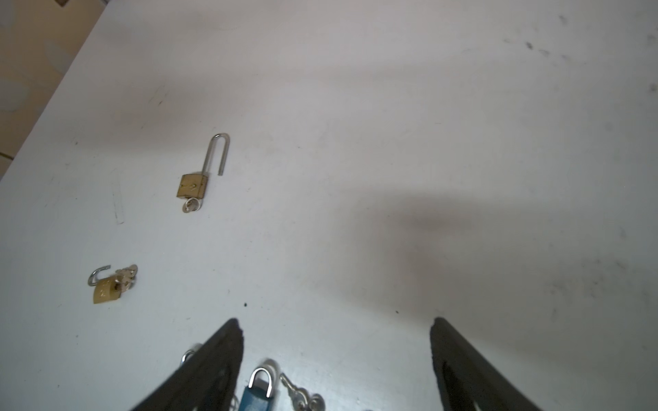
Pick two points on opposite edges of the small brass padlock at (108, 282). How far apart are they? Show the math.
Physical size ≈ 4.5 cm
Endpoints: (93, 286), (134, 277)
Size in the image = √((134 - 93)² + (286 - 277)²) = 42 px
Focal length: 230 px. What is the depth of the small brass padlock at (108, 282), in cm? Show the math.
Depth = focal length × physical size / size in the image = 230 × 4.5 / 42 = 24.6 cm
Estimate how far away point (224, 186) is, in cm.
26.4
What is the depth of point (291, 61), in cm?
29.7
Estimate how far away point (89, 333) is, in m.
0.254
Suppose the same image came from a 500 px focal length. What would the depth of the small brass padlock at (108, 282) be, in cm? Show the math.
Depth = focal length × physical size / size in the image = 500 × 4.5 / 42 = 53.6 cm
